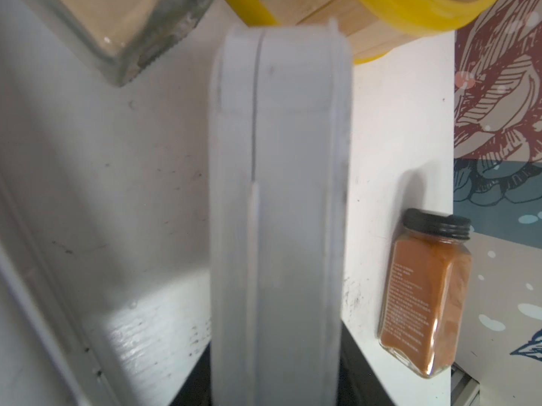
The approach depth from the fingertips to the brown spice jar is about 3 in.
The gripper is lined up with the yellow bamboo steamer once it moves 2 in to the right and 4 in up.
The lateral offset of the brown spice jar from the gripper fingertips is 4 in to the right.
